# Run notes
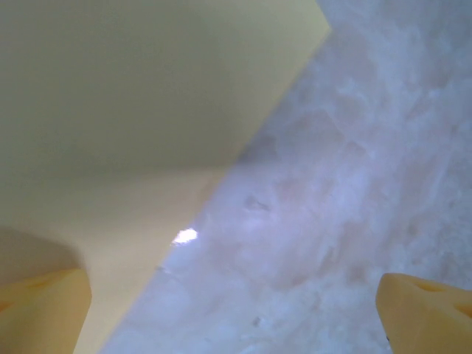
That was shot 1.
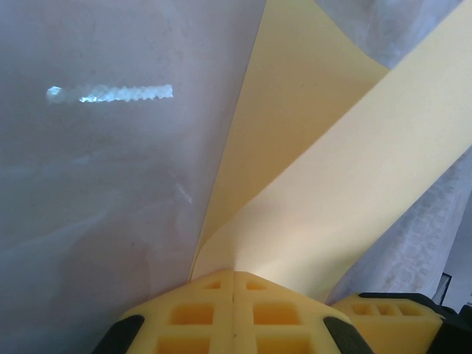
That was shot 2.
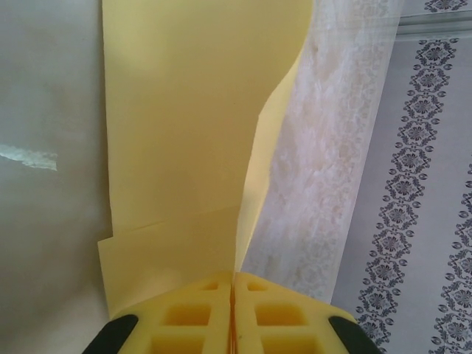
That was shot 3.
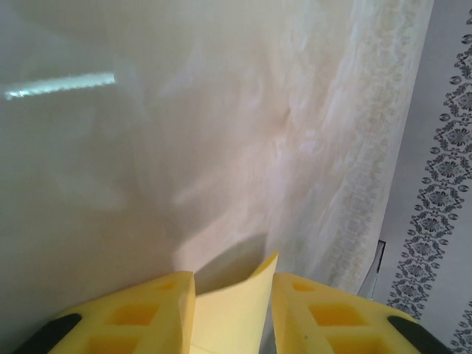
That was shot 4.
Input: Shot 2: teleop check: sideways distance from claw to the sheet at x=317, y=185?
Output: Right by 3.2 centimeters
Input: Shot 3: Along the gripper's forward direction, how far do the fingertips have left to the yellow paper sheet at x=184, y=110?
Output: 4.0 centimeters
